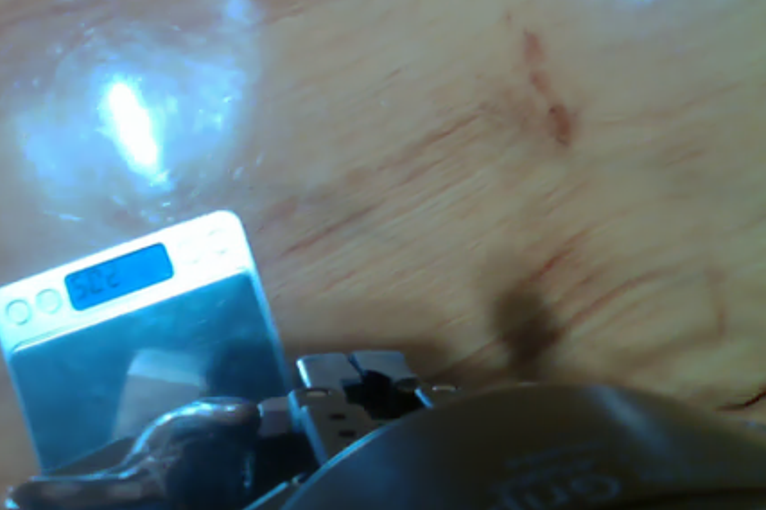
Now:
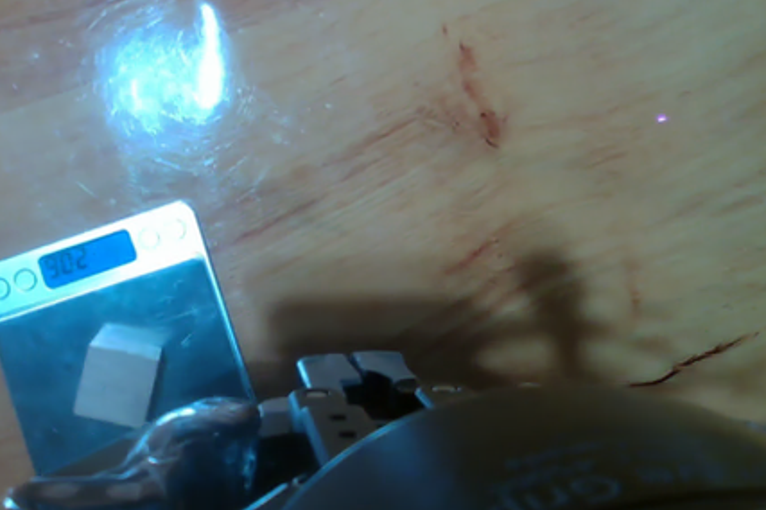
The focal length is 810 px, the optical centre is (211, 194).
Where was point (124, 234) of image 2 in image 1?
[160, 248]
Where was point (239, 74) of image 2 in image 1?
[284, 68]
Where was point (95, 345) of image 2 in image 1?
[132, 374]
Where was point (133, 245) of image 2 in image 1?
[170, 260]
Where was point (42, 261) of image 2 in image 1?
[67, 279]
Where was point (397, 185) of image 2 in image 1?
[461, 189]
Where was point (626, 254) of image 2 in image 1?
[711, 261]
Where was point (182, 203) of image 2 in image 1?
[225, 212]
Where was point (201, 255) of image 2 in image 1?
[248, 270]
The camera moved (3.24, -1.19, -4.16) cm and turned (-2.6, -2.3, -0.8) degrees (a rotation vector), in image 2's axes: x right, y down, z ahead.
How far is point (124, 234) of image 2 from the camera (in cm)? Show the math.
Same point in image 1: (160, 248)
Lens distortion: small
Corrected for the turn = (160, 248) rotated by (2.6, 2.3, 0.8) degrees = (192, 211)
Disparity in x = 192 - 124 = 68 px
Pixels from centre = 192 - 211 = -19 px
Depth = (focal length * move right - pixels from centre * move ahead) / disparity = (810 * 3.24 - (-19) * (-4.16)) / 68 = (2624.4 - 79.04) / 68 = 2545.36 / 68 = 37.4 cm
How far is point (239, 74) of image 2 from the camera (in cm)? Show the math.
Same point in image 1: (284, 68)
Lens distortion: small
Corrected for the turn = (284, 68) rotated by (2.6, 2.3, 0.8) degrees = (320, 31)
Disparity in x = 320 - 239 = 81 px
Pixels from centre = 320 - 211 = 109 px
Depth = (focal length * move right - pixels from centre * move ahead) / disparity = (810 * 3.24 - 109 * (-4.16)) / 81 = (2624.4 - (-453.44)) / 81 = 3077.84 / 81 = 38.0 cm
